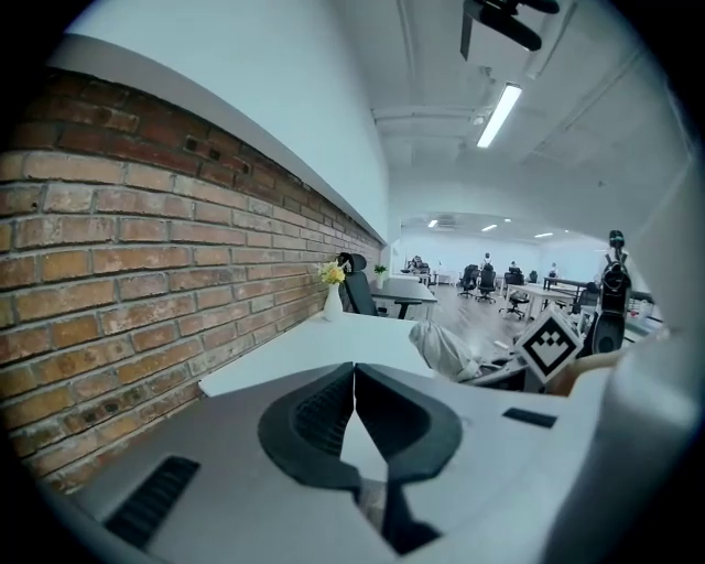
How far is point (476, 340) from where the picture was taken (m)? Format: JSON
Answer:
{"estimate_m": 2.104}
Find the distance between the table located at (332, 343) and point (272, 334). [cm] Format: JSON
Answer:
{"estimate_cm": 24.7}
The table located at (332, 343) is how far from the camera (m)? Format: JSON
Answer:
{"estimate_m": 0.635}
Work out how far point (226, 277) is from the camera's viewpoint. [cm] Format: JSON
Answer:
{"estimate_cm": 42.8}
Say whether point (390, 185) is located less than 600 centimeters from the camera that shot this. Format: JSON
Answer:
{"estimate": true}
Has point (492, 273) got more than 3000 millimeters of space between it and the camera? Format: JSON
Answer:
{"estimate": true}
